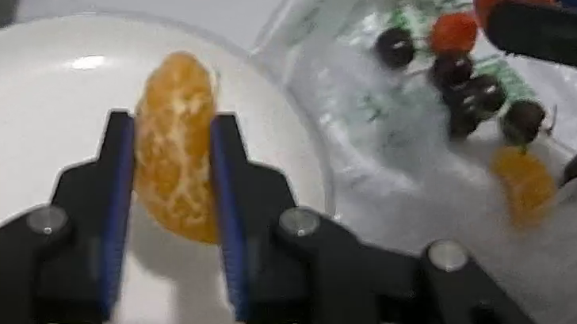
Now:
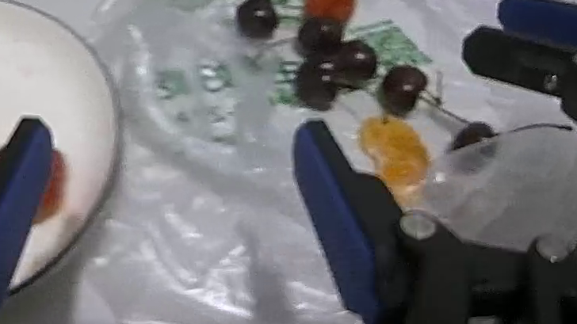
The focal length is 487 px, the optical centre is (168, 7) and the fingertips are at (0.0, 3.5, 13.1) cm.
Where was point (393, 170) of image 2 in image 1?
[526, 199]
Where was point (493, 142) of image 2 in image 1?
out of view
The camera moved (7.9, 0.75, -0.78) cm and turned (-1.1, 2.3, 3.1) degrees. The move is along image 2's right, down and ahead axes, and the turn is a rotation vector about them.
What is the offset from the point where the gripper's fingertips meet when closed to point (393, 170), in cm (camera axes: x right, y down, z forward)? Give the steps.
Match in image 1: (526, 199)
Lens distortion: too large to triangulate
Estimated depth ≈ 20.7 cm
Right of the camera ≈ 10.8 cm
Down from the camera ≈ 7.9 cm
Offset = (right, down, depth) - fingertips = (10.8, 7.9, 20.7) - (0.0, 3.5, 13.1) = (10.8, 4.4, 7.6) cm
Would the fingertips close on that exact spot? no
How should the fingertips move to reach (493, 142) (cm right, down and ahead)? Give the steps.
Match in image 1: out of view, so can't triangulate
Estimated depth ≈ 20.6 cm
Right of the camera ≈ 17.0 cm
Down from the camera ≈ 7.1 cm
Offset = (right, down, depth) - fingertips = (17.0, 7.1, 20.6) - (0.0, 3.5, 13.1) = (17.0, 3.6, 7.5) cm
Would the fingertips close on that exact spot? no
